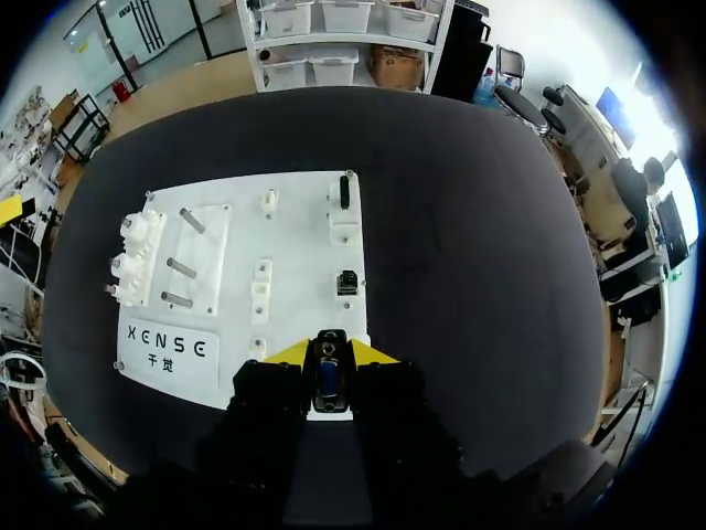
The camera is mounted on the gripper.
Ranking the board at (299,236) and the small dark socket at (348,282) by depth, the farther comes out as the board.
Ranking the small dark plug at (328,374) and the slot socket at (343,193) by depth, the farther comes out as the slot socket.
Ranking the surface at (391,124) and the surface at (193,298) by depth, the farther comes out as the surface at (391,124).
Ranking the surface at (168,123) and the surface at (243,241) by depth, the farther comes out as the surface at (168,123).
